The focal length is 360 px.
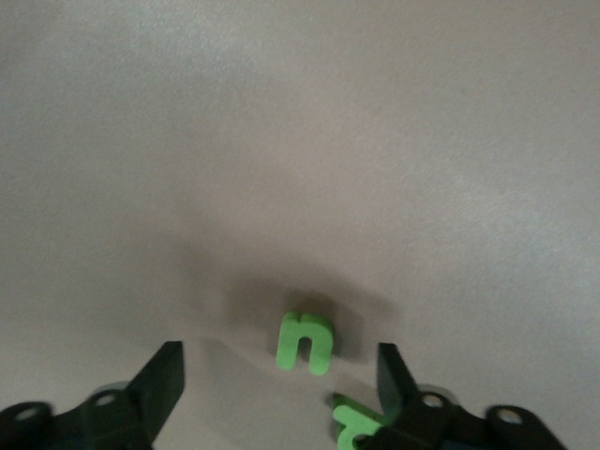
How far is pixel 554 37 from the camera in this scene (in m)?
0.134

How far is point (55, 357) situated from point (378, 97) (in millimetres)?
186

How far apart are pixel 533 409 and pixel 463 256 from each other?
0.265 feet

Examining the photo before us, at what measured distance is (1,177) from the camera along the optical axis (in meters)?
0.153

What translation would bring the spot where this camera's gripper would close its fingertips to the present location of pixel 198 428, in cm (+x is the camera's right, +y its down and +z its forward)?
(-4.0, 3.4, 0.9)

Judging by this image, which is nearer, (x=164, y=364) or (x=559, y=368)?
(x=164, y=364)

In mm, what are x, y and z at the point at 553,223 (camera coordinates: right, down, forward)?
(102, -2, 147)

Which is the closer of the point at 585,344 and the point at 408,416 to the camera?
the point at 408,416

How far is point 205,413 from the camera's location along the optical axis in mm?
172

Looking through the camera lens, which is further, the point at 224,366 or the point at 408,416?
the point at 224,366

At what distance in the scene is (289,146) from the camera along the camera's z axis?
0.146 m

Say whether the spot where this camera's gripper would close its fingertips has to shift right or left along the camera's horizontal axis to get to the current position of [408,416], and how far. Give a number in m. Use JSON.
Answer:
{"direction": "right", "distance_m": 0.039}

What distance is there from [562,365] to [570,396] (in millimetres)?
16

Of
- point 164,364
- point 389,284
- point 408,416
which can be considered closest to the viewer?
point 408,416

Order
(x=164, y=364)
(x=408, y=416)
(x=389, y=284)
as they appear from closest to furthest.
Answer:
(x=408, y=416) < (x=164, y=364) < (x=389, y=284)

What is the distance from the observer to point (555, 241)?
14.8cm

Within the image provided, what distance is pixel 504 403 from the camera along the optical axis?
0.164 metres

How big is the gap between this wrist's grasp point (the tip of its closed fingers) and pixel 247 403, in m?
0.026

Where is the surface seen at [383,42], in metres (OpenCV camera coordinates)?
(0.031, -0.070, 0.136)

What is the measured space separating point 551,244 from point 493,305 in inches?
1.35

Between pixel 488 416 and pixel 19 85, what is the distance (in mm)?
204

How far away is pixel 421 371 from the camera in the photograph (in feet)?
0.534

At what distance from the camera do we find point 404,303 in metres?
0.157

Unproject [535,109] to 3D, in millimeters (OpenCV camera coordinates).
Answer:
(90, -46, 139)

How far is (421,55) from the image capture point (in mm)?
137

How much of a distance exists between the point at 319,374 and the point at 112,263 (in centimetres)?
10.3

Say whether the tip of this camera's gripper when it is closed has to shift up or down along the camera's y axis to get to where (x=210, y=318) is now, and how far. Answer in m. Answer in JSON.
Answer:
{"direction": "up", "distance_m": 0.022}
